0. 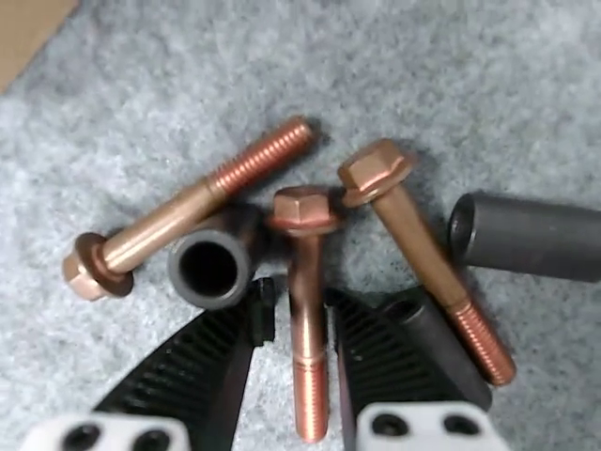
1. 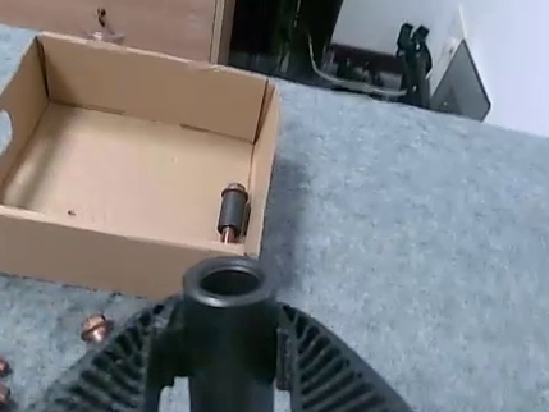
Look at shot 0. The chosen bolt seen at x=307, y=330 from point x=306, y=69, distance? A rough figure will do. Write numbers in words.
Seven centimetres.
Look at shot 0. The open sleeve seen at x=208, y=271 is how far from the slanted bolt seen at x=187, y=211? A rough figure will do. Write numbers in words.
Two centimetres.
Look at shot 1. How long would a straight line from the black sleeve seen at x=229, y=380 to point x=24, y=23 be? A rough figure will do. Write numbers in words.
One hundred twenty-one centimetres.
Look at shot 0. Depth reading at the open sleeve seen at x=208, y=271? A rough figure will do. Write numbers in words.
Ten centimetres.
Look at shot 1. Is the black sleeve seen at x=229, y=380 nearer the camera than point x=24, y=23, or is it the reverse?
The black sleeve seen at x=229, y=380.
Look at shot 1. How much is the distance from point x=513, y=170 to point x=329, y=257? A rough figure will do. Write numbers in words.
Twenty-one centimetres.
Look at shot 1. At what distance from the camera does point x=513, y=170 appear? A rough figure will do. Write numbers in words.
Fifty-two centimetres.
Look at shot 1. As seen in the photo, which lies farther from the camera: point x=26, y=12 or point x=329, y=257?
Point x=26, y=12.
